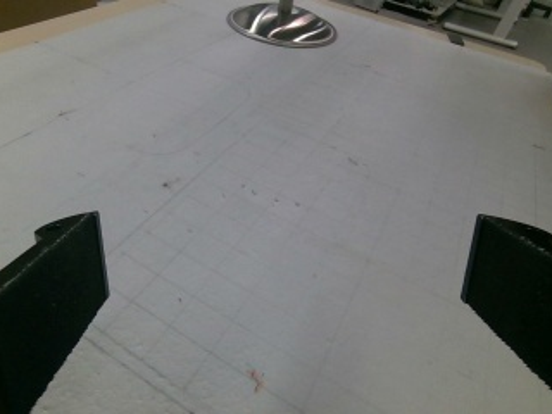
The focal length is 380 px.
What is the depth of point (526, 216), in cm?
28.1
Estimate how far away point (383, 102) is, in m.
0.397
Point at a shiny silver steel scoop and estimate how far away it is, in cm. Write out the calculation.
Location: (280, 25)
Endpoints: (230, 24), (332, 24)
Span in the image = 332 − 230 = 102 px
True span ≈ 14.3 cm
Distance = focal length × true span / span in the image = 380 × 14.3 / 102 = 53.3 cm
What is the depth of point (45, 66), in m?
0.358
